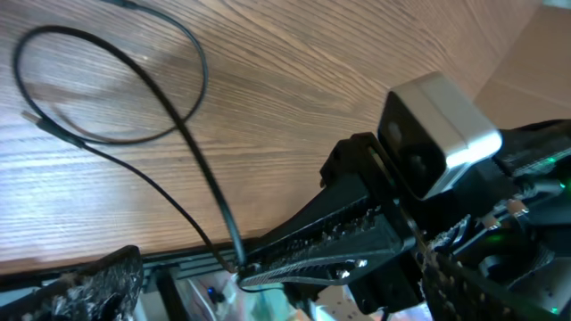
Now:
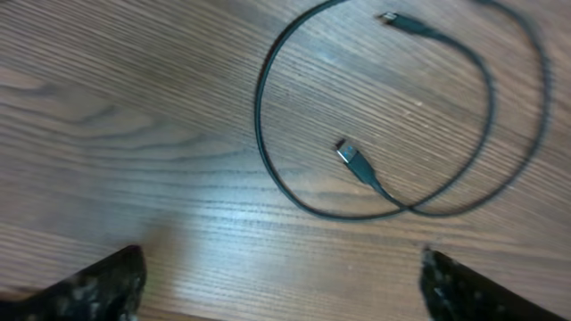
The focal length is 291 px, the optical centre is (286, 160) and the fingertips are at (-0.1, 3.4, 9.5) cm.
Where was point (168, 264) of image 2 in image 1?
out of view
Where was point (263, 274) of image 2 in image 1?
[52, 209]
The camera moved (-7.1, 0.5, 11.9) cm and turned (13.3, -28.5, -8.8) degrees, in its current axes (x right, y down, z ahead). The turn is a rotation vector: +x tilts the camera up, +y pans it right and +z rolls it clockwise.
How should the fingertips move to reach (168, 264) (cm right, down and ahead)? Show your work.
Same point in image 1: out of view, so can't triangulate
Depth ≈ 25.4 cm
Right of the camera = (x - centre x) * depth / focal length = (168 - 286) * 25.4 / 291 = -10.3 cm
Down from the camera = (y - centre y) * depth / focal length = (264 - 160) * 25.4 / 291 = 9.1 cm
From the fingertips = (right, down, depth) - fingertips = (-10.3, 9.1, 25.4) - (-0.1, 3.4, 9.5) = (-10.2, 5.7, 15.9) cm
Between the fingers? no
